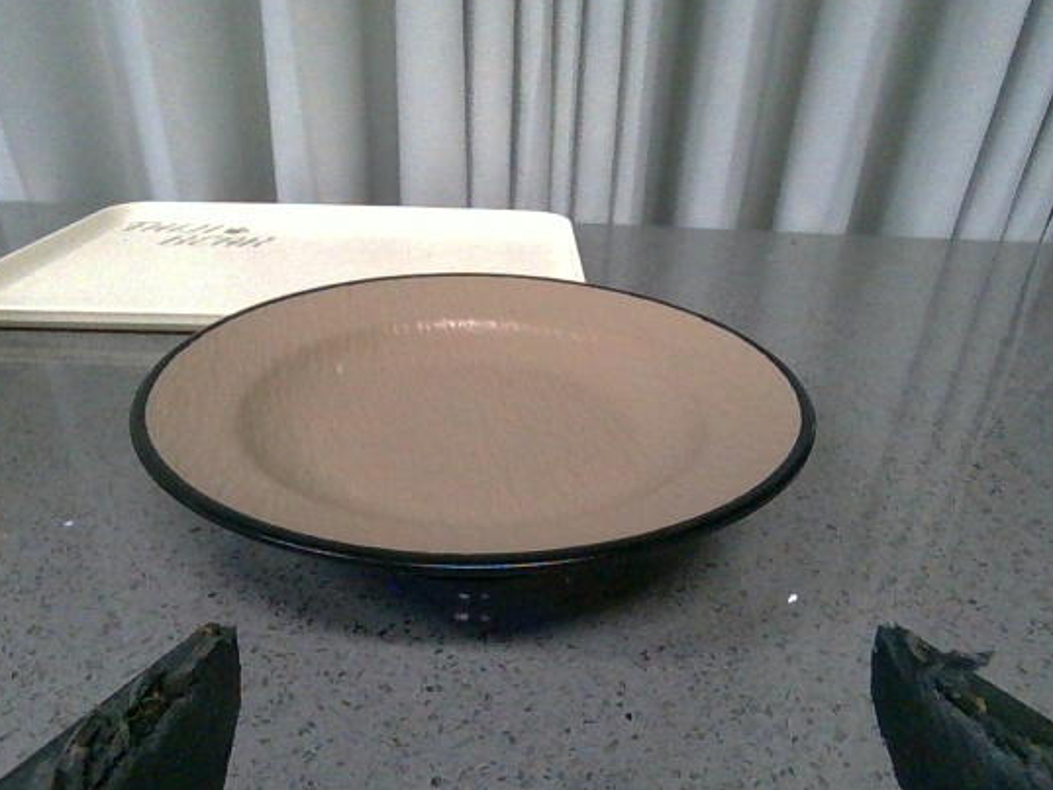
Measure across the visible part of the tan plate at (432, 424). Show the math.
True size ≈ 20.9 cm
Edge pixels: (132, 423), (812, 423)
Apparent size = 812 - 132 = 680 px
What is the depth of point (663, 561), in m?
0.260
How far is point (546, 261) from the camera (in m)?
0.573
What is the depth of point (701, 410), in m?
0.277
